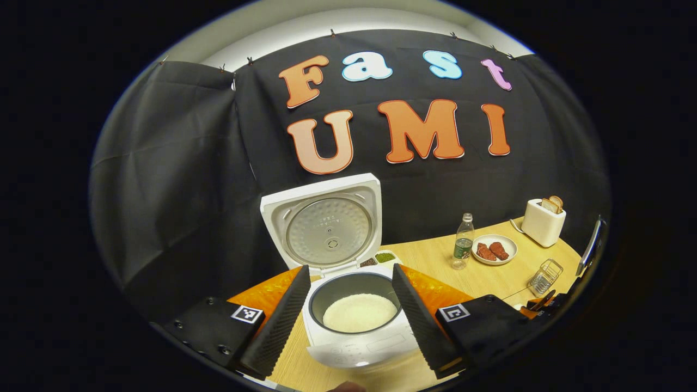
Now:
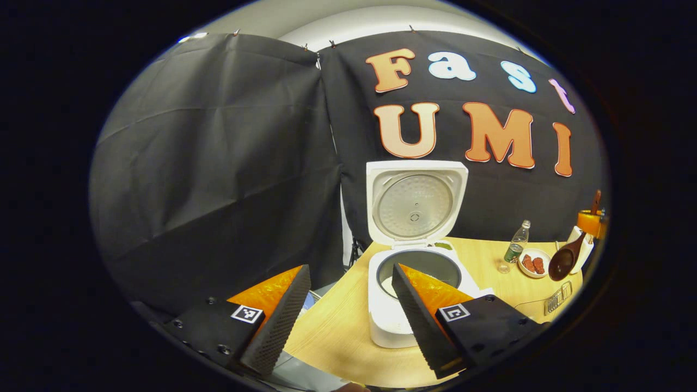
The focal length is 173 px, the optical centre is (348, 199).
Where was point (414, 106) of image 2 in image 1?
[326, 117]
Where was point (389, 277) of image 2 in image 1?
[330, 308]
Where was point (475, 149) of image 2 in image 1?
[396, 150]
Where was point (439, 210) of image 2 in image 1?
[358, 230]
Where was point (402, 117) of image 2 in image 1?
[316, 131]
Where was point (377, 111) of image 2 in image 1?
[290, 129]
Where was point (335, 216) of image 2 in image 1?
[270, 246]
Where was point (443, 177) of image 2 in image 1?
[351, 196]
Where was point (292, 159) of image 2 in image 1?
[209, 196]
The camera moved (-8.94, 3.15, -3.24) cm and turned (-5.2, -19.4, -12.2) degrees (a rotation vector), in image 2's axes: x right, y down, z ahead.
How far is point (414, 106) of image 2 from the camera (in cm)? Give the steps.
Same point in image 1: (326, 117)
Lens distortion: too large to triangulate
Depth ≈ 65.7 cm
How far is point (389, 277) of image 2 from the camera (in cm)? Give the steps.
Same point in image 1: (330, 308)
Lens distortion: too large to triangulate
Depth ≈ 41.8 cm
